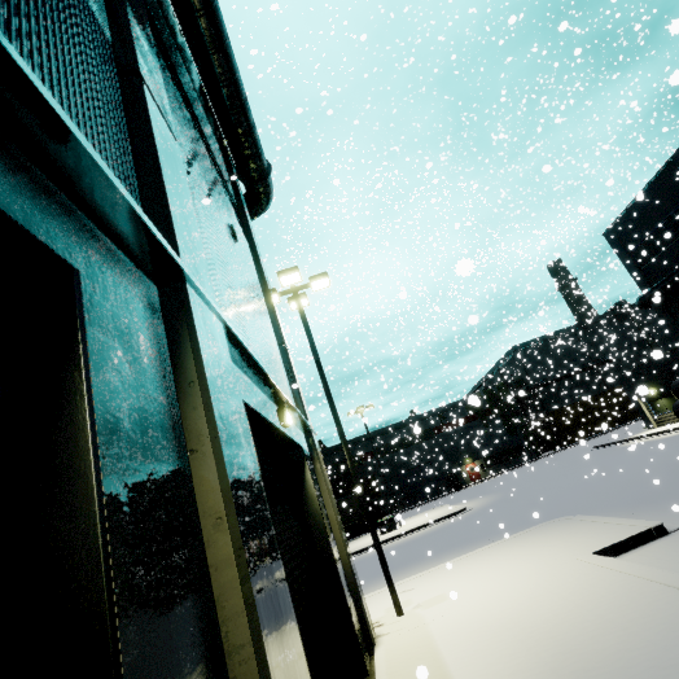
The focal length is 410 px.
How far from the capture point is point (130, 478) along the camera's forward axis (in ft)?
6.80

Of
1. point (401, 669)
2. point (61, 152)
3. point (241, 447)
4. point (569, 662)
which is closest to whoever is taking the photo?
point (61, 152)

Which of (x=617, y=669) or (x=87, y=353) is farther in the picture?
(x=617, y=669)

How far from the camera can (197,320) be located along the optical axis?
11.0 ft

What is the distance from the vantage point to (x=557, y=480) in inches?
1057

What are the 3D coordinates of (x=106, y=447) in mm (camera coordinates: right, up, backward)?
(-1051, -489, -1964)

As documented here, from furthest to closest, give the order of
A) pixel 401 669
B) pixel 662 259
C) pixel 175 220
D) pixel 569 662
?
pixel 662 259 → pixel 401 669 → pixel 569 662 → pixel 175 220

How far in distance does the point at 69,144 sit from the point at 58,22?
6.05ft

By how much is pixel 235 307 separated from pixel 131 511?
16.1 feet

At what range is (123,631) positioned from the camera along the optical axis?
5.51 ft

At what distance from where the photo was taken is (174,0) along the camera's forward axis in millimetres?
8893

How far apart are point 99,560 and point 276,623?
1620mm

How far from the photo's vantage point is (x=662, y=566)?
26.0 ft

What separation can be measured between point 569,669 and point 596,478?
19394mm

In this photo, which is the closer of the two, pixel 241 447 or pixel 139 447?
pixel 139 447

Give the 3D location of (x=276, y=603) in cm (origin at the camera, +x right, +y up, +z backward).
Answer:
(-43, -185, -299)

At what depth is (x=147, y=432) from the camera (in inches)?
94.3

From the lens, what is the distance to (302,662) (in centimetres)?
315

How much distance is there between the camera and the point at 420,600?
11.1m

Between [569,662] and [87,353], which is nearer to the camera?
[87,353]

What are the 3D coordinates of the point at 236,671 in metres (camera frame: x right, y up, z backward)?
(-0.57, -1.86, -2.42)

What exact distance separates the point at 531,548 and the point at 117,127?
13.6 m

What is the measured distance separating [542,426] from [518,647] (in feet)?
208
